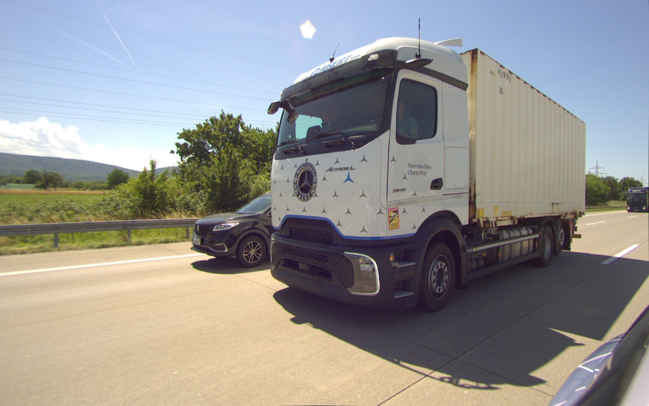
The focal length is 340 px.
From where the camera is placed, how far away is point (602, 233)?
1502cm

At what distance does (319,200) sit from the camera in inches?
199

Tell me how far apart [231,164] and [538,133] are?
1885cm

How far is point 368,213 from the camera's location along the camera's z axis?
14.2 feet

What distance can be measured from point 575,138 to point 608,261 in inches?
126

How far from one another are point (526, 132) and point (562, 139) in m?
2.55

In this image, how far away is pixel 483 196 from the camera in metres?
5.37

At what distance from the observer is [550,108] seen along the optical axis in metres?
7.71

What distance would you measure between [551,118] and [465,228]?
137 inches

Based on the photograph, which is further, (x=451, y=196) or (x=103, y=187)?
(x=103, y=187)

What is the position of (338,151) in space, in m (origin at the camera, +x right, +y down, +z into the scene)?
(0.27, -0.67, 4.83)

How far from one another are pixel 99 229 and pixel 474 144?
38.0 feet

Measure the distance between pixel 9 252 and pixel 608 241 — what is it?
19073mm

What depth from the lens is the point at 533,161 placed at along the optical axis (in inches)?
272

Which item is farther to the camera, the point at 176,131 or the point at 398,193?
the point at 176,131

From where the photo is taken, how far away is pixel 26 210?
16872mm

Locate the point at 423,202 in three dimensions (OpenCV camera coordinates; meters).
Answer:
(1.36, 0.04, 4.41)

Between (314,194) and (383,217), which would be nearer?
(383,217)

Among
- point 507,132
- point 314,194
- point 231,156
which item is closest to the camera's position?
point 314,194

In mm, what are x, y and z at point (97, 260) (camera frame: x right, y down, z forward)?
(-5339, 1405, 8044)

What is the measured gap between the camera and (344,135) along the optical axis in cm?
475

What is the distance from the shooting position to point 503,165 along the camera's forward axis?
5911 millimetres

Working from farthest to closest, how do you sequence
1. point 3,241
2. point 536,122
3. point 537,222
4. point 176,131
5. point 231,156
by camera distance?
point 176,131
point 231,156
point 3,241
point 537,222
point 536,122
